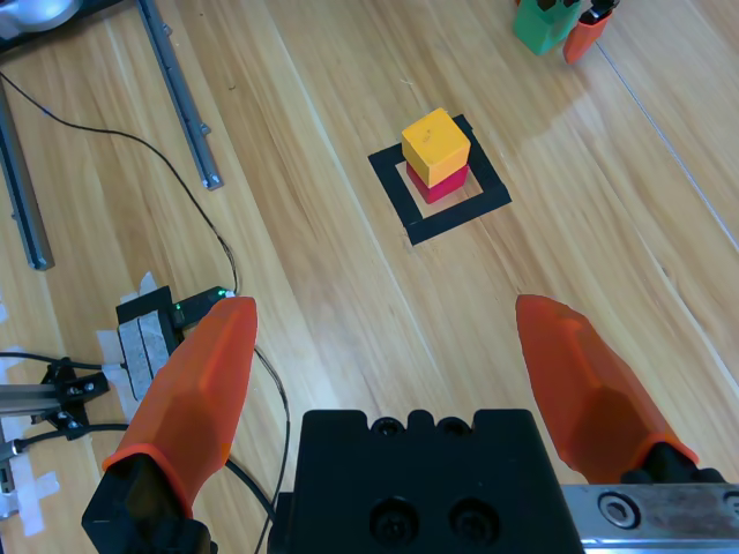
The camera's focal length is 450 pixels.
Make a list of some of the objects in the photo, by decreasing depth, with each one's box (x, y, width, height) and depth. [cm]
- green block: [514, 0, 67, 55]; 42.2 cm
- red cube: [406, 163, 63, 41]; 40.7 cm
- yellow cube: [402, 108, 69, 80]; 35.7 cm
- metal rail: [0, 384, 60, 33]; 34.9 cm
- metal rail: [562, 484, 177, 70]; 7.2 cm

